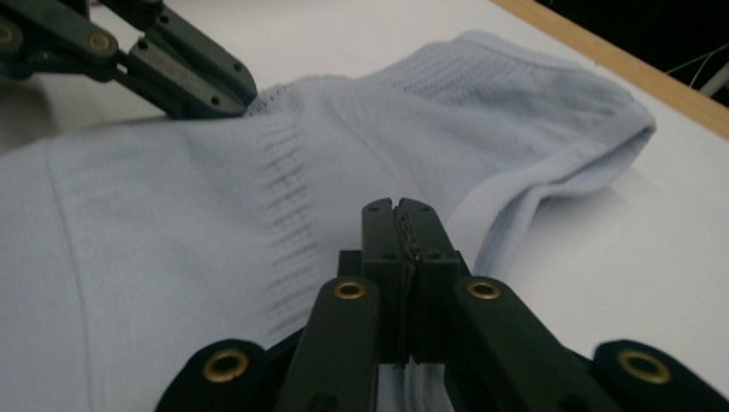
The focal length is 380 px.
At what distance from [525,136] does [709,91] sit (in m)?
1.511

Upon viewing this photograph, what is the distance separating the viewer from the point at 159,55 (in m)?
0.146

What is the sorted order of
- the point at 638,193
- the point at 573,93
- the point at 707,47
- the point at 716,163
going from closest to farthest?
the point at 573,93 < the point at 638,193 < the point at 716,163 < the point at 707,47

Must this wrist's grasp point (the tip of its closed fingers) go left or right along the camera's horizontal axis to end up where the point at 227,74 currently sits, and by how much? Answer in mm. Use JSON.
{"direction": "left", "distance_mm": 68}

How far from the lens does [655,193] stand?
0.211 m

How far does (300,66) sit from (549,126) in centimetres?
15.4

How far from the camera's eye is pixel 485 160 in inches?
6.74

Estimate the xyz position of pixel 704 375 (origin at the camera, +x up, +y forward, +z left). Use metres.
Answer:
(-0.068, 0.149, -0.136)

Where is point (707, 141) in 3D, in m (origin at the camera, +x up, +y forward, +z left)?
(0.043, 0.248, -0.230)

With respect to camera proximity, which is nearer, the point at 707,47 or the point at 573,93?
the point at 573,93

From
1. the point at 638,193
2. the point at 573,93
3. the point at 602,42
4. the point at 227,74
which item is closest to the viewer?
the point at 227,74

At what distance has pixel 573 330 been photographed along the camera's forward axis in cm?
15.3

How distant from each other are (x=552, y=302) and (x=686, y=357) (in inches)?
2.19

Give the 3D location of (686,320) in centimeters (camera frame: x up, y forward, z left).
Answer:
(-5.0, 16.3, -14.2)

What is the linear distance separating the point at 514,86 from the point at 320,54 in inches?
5.21

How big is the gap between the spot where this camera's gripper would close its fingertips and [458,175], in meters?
0.063

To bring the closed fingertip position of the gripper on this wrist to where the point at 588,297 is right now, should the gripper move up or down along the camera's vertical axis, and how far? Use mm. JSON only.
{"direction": "down", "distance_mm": 34}

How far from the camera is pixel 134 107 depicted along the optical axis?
0.201 m

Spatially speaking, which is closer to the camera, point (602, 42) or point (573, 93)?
point (573, 93)

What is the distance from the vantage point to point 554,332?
0.499 feet

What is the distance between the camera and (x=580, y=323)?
0.156 meters

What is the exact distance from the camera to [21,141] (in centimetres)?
17.7

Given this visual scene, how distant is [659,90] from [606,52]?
0.061m

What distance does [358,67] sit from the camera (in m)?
0.248

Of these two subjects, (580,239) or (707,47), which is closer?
(580,239)

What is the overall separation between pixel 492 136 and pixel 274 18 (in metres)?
0.191

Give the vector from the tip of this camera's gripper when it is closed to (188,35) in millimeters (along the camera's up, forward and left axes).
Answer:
(78, 43, 82)
